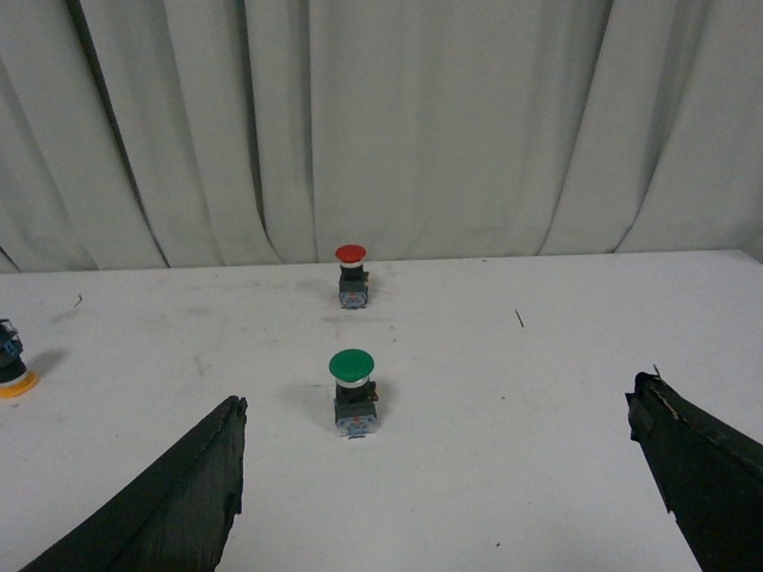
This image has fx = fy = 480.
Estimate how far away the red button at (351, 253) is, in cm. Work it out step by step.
Actual span ≈ 3.7 cm
Edges: (335, 253), (365, 253)
Span in the image = 365 - 335 = 30 px
Depth = focal length × actual span / span in the image = 480 × 3.7 / 30 = 59.2 cm
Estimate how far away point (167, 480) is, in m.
0.07
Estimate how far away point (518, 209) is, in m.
0.66
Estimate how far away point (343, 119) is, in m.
0.57
